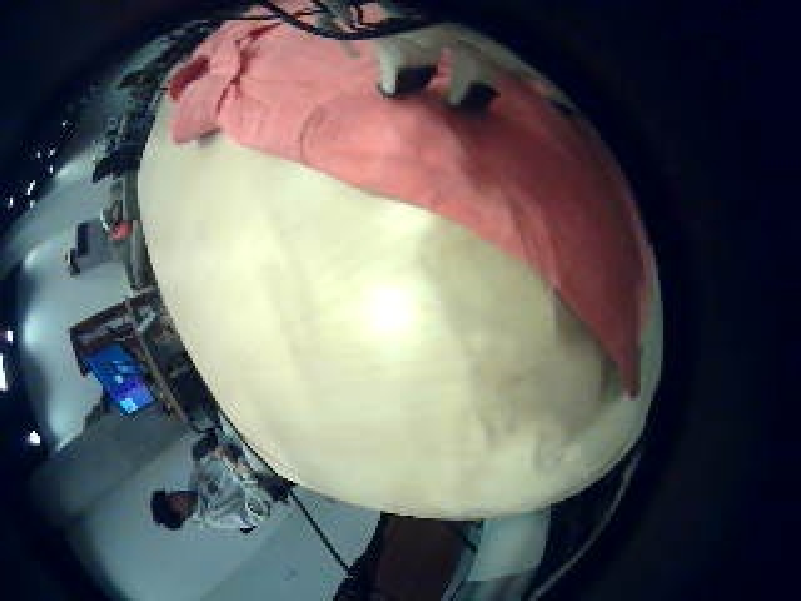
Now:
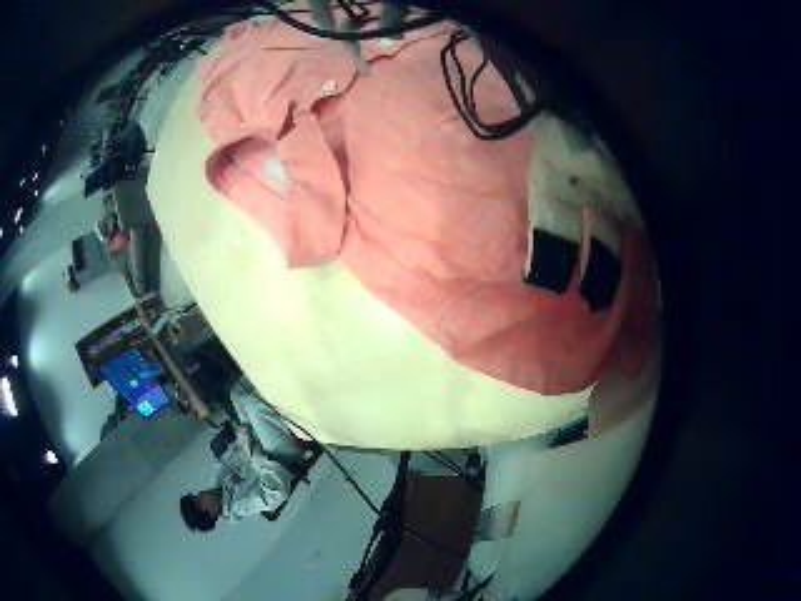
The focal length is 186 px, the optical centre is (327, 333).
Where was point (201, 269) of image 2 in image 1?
[168, 275]
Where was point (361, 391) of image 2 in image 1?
[339, 458]
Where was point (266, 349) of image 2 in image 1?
[230, 381]
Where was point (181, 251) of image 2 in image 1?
[155, 252]
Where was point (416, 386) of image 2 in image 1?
[413, 470]
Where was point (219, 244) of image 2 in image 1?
[180, 247]
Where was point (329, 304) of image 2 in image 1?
[297, 348]
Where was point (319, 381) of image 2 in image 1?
[288, 433]
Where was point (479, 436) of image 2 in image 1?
[478, 515]
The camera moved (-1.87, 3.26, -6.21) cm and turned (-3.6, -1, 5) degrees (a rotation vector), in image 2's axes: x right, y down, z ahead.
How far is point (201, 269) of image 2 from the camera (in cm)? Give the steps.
Same point in image 1: (168, 275)
Lens distortion: too large to triangulate
Depth ≈ 27.7 cm
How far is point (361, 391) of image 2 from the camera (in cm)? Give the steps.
Same point in image 1: (339, 458)
Lens distortion: too large to triangulate
Depth ≈ 22.2 cm
